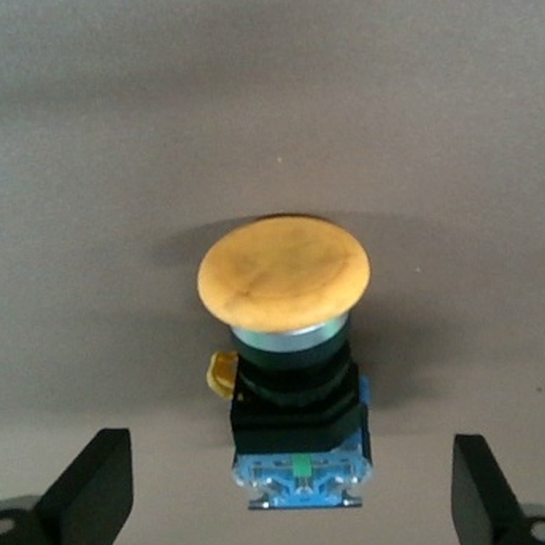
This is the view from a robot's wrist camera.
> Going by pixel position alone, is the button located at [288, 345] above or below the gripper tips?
above
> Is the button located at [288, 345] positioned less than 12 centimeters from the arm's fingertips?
yes
